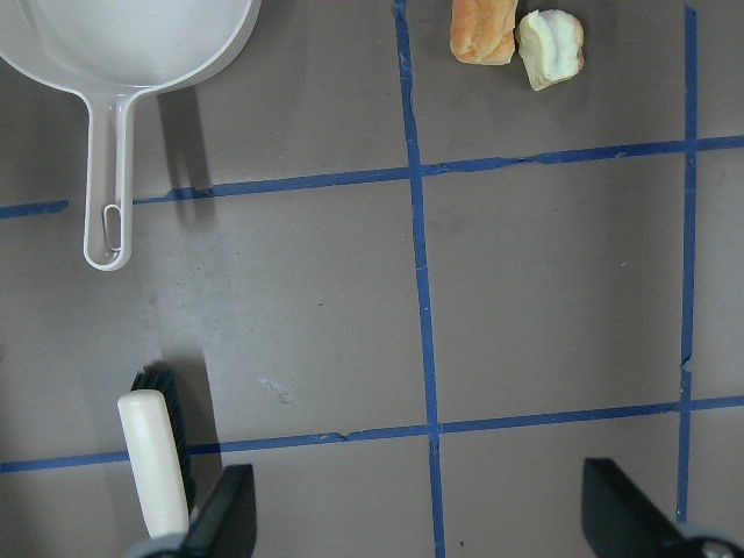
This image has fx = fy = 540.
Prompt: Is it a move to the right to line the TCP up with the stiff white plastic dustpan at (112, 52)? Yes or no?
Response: No.

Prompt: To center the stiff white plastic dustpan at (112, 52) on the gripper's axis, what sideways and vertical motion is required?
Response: You'd move 0.229 m left and 0.211 m up.

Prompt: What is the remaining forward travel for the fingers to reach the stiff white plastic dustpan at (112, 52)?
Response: 0.309 m from the fingertips.

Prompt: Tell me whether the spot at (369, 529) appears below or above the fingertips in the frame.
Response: In the frame, the spot at (369, 529) is below the fingertips.

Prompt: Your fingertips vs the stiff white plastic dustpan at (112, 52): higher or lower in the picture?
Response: The fingertips are lower in the picture.

